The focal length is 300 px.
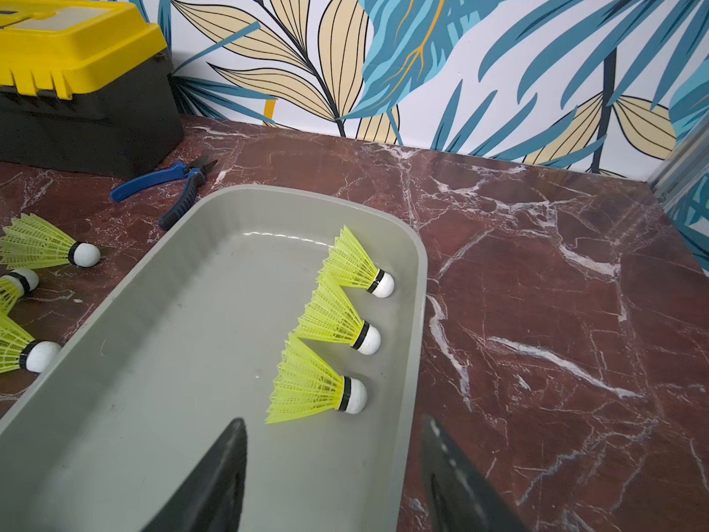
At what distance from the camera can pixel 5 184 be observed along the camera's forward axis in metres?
0.416

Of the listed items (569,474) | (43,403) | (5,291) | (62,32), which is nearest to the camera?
(43,403)

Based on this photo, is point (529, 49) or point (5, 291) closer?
point (5, 291)

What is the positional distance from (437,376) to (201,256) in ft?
0.909

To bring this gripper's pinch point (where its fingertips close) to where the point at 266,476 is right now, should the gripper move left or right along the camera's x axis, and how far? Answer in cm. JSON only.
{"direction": "left", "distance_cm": 6.1}

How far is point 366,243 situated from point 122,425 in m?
0.278

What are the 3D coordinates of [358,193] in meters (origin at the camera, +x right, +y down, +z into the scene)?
(0.004, -0.100, 0.445)

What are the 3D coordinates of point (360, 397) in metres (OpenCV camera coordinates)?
(0.004, 0.100, 0.245)

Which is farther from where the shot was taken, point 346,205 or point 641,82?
point 641,82

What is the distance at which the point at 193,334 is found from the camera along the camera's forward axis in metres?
0.290

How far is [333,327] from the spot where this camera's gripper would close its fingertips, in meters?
0.174

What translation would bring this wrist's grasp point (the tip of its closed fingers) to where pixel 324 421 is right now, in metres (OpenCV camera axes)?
(-0.019, 0.072, 0.156)

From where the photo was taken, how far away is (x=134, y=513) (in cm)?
20.5

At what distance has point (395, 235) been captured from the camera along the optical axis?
1.058 ft

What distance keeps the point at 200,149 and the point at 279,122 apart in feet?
0.543

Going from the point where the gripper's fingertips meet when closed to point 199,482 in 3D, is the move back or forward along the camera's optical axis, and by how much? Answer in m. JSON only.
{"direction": "back", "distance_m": 0.029}

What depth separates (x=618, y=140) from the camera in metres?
0.501

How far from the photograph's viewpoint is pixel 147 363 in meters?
0.268

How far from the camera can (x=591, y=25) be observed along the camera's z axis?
41.4 cm

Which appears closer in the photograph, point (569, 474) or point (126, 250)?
point (569, 474)

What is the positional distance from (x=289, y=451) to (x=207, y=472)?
0.629 ft

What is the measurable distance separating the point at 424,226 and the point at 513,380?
0.651 ft

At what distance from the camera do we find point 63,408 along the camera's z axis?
0.211 metres

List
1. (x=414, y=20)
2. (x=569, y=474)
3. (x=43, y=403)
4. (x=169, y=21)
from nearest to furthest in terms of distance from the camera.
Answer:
(x=43, y=403), (x=569, y=474), (x=414, y=20), (x=169, y=21)

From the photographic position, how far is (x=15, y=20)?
1.096 ft

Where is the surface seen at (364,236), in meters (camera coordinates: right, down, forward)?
(0.010, -0.032, 0.343)

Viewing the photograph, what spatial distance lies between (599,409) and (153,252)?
1.402ft
